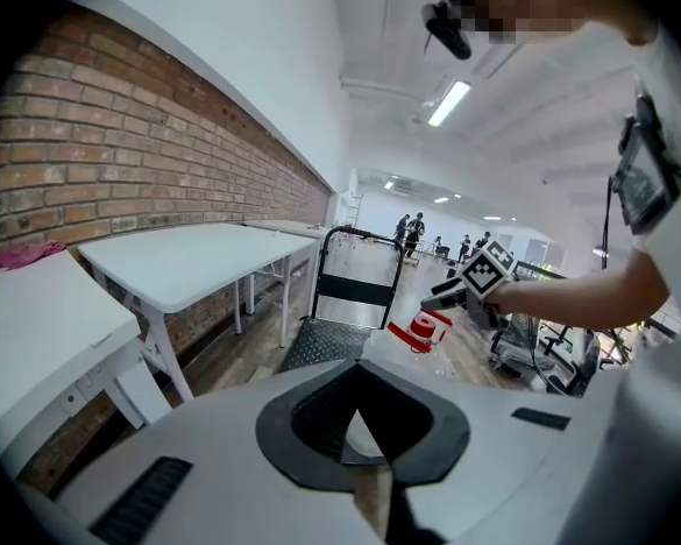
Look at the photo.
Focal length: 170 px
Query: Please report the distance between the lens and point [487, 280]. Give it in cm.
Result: About 23.7cm
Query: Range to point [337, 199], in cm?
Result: About 372.0cm
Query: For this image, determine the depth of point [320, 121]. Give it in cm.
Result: About 162.0cm
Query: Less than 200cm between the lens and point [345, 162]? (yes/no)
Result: No
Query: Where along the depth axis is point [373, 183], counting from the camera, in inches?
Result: About 177.1in
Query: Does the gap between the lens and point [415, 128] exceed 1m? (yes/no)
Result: Yes
